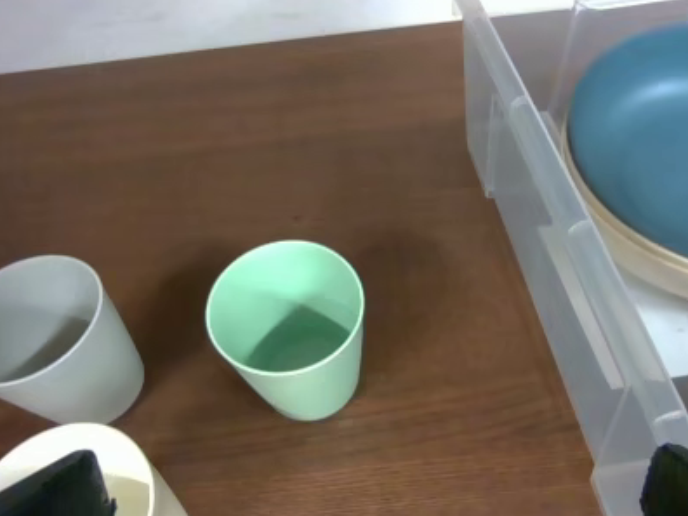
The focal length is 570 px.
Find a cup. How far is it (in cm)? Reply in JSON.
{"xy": [285, 303], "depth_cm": 32.6}
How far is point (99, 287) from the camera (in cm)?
28.3
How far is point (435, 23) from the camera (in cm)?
55.5
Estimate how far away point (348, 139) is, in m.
0.46
